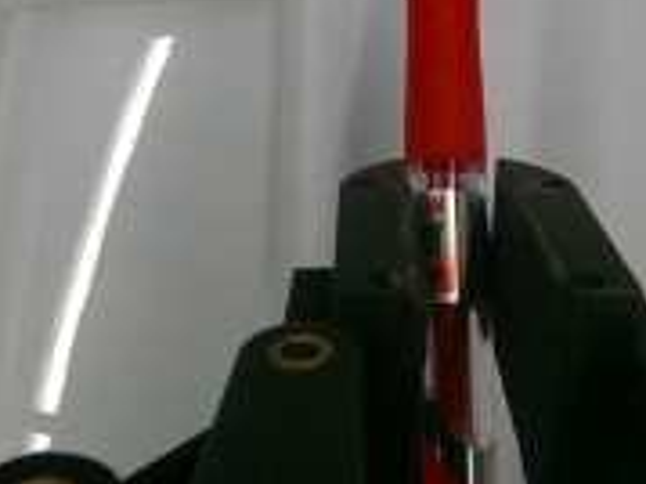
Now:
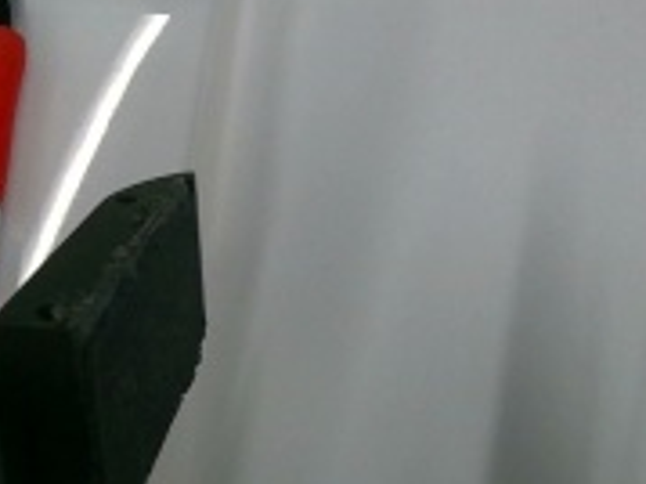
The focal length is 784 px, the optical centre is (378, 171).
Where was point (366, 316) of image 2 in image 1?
hidden
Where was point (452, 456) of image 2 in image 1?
out of view
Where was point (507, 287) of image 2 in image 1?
hidden
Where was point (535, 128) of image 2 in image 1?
[629, 133]
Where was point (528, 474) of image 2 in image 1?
out of view
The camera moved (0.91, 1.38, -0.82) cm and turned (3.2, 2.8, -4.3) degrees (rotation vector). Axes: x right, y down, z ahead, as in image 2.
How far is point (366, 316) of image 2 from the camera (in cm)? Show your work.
In image 1: hidden, so can't triangulate
Depth by eye ≈ 14.8 cm
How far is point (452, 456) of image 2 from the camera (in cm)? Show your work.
In image 1: out of view, so can't triangulate
Depth by eye ≈ 13.7 cm
